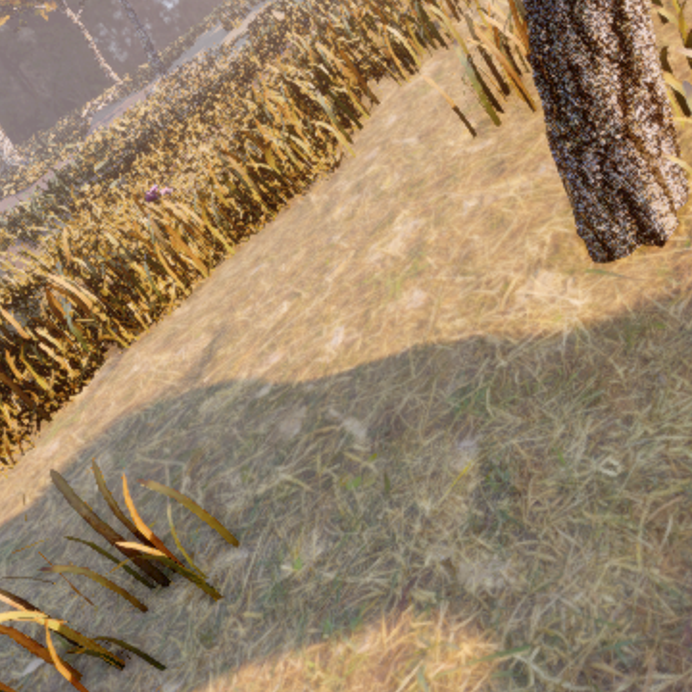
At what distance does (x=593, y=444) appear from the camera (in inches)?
134

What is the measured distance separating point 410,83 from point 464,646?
929cm

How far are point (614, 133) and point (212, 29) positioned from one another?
55000 mm

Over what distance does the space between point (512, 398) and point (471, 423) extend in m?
0.32

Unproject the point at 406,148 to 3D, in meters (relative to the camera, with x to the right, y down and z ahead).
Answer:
(0.86, -2.77, 8.24)

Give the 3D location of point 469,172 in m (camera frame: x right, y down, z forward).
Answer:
(1.40, -1.96, 6.58)

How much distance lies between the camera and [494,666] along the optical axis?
2980mm

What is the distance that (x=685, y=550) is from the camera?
2735 millimetres

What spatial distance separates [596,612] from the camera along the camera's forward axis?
2.83 m

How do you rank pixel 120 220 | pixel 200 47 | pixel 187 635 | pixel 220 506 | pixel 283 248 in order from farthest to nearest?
1. pixel 200 47
2. pixel 120 220
3. pixel 283 248
4. pixel 220 506
5. pixel 187 635

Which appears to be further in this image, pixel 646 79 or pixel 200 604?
pixel 200 604

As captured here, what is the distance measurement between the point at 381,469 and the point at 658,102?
3.05 meters

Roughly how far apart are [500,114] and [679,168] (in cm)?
358

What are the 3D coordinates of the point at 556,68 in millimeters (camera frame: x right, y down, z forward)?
(1315, -1739, 3509)

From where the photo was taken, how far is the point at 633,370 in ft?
11.6

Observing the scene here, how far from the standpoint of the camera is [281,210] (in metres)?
10.0

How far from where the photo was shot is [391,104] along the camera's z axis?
396 inches

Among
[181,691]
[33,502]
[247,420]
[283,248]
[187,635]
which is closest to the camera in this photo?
[181,691]

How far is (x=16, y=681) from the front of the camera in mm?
5089

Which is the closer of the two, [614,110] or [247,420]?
[614,110]

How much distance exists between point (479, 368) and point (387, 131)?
19.6 ft

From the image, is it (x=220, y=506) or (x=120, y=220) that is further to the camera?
(x=120, y=220)

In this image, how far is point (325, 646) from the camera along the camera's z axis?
3671 millimetres
